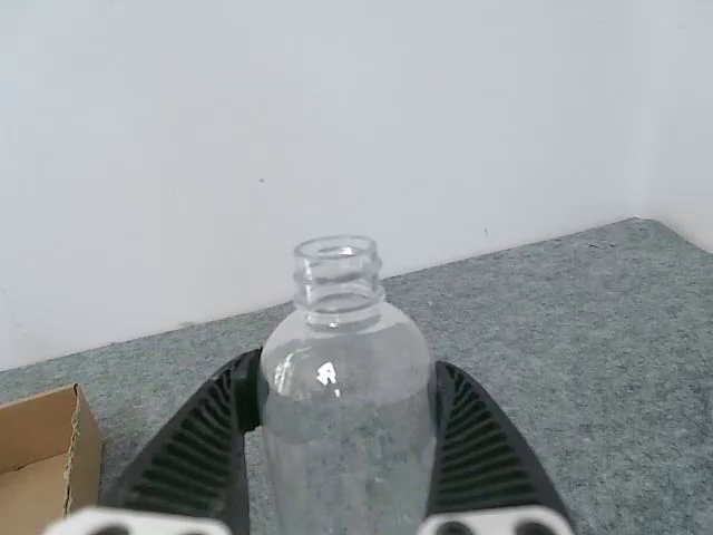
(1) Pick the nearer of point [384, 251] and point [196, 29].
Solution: point [196, 29]
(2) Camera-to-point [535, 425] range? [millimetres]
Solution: 413
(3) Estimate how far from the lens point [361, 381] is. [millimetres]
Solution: 114
